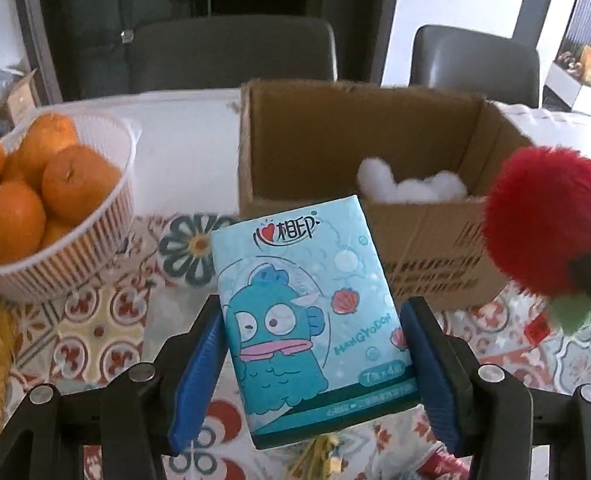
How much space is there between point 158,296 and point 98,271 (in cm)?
7.7

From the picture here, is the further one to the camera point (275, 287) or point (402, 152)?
point (402, 152)

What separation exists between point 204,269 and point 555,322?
296mm

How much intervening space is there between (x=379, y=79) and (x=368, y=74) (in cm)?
5.9

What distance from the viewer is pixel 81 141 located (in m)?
0.402

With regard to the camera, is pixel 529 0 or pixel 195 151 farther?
pixel 529 0

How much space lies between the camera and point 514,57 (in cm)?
64.7

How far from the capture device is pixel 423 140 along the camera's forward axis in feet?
1.095

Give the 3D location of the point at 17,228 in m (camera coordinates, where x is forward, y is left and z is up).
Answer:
(0.235, 0.228, 0.004)

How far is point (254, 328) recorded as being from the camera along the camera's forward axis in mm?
103

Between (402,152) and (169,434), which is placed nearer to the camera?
(169,434)

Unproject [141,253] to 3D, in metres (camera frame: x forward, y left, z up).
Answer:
(0.351, 0.158, -0.015)

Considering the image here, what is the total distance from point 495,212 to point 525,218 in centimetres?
1.5

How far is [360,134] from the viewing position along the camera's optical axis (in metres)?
0.323

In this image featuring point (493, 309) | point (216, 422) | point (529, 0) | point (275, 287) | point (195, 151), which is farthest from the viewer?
point (529, 0)

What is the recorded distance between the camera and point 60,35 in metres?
1.176

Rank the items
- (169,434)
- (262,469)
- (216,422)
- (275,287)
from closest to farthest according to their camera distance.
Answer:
(169,434)
(275,287)
(262,469)
(216,422)

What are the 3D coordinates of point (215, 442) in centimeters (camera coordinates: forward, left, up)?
(24.2, 6.2, -15.5)

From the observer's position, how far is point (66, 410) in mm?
69

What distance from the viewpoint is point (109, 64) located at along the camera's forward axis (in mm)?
1341

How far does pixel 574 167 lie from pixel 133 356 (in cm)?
33.4

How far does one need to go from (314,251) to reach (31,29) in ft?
5.555

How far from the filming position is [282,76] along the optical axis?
0.582m
